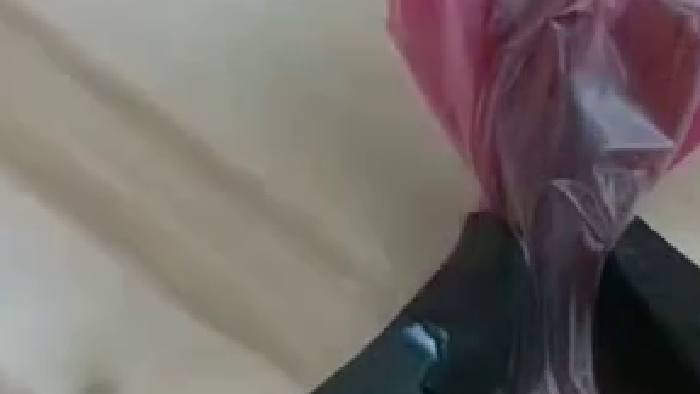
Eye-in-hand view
> Estimate how far from the lens the flat red candy packet seen at x=596, y=3 is.
9.7 centimetres, roughly.
> Let me know the depth of the surface at x=142, y=100.
Its depth is about 13.5 centimetres.
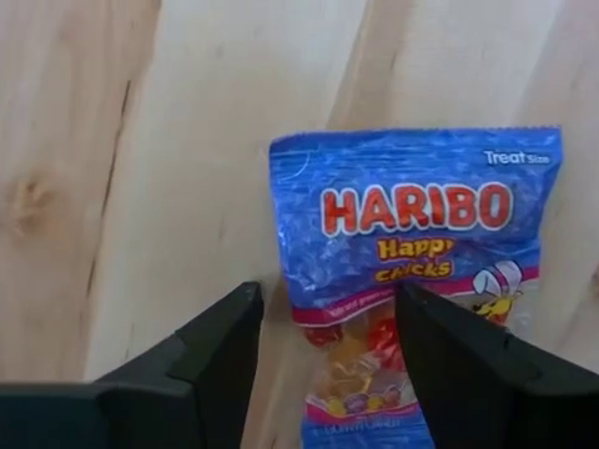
> Estimate how far from the lens the blue packet seen at x=413, y=261 is.
10.0 centimetres, roughly.
> Let me know the depth of the surface at x=467, y=307.
Its depth is about 10.9 centimetres.
